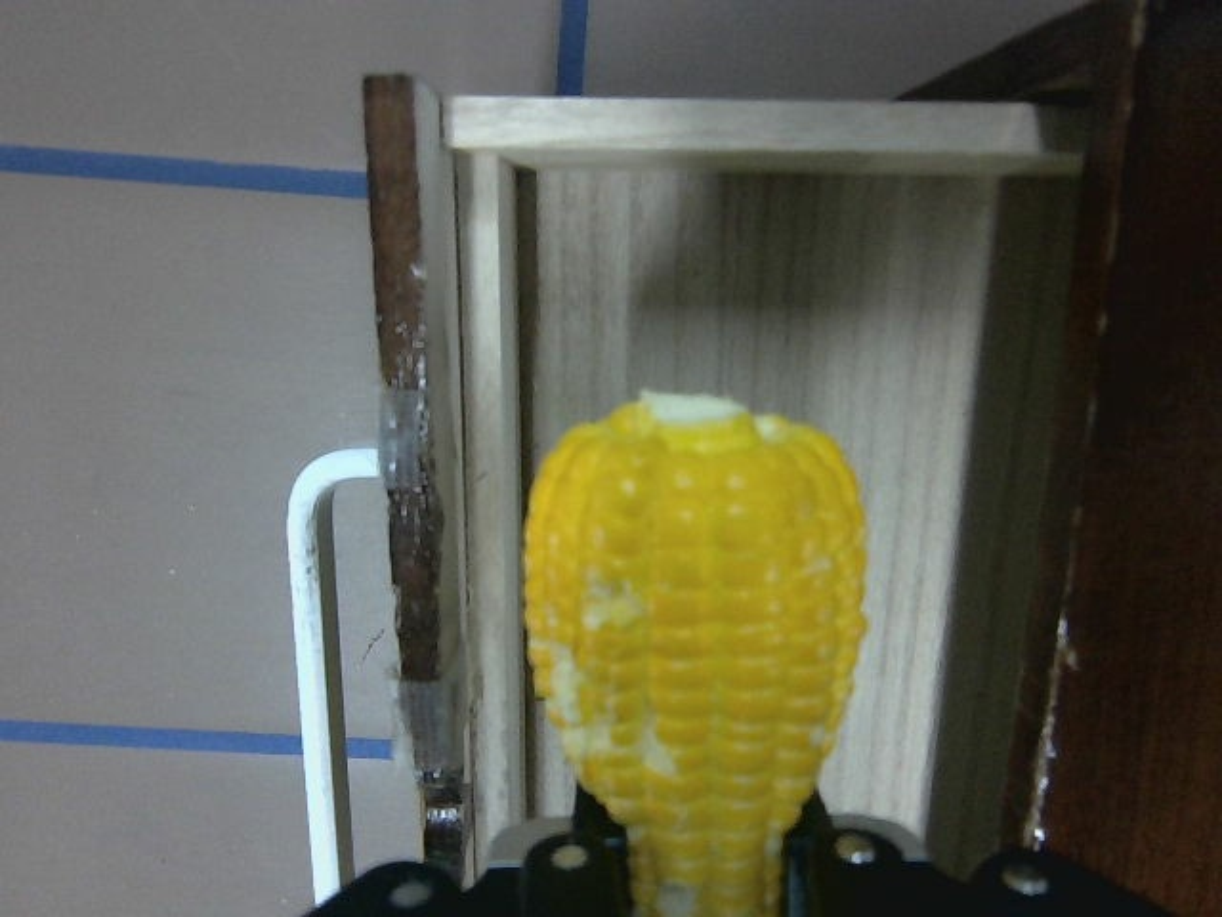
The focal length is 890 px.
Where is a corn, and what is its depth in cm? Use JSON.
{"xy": [692, 631], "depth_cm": 11.3}
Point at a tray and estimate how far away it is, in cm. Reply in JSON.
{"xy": [915, 383], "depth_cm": 24.3}
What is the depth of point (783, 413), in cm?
24.4
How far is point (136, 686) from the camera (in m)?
0.381
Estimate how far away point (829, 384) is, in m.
0.242
